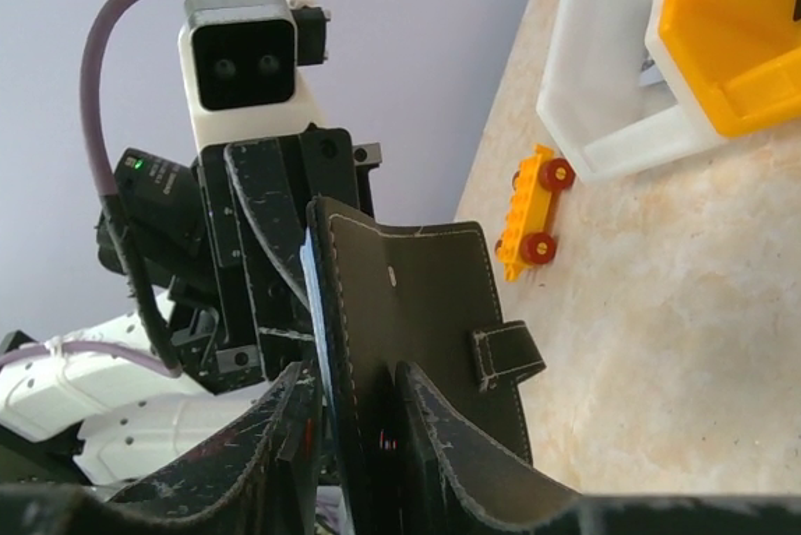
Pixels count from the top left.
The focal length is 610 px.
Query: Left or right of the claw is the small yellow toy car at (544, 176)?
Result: right
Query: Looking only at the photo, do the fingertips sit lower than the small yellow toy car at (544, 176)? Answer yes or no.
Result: yes
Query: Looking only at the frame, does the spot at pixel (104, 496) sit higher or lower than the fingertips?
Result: lower
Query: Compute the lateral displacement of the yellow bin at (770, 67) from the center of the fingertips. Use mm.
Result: right: 186 mm
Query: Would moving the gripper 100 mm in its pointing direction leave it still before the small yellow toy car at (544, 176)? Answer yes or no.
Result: yes
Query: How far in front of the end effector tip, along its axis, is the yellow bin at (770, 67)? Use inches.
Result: approximately 7 in
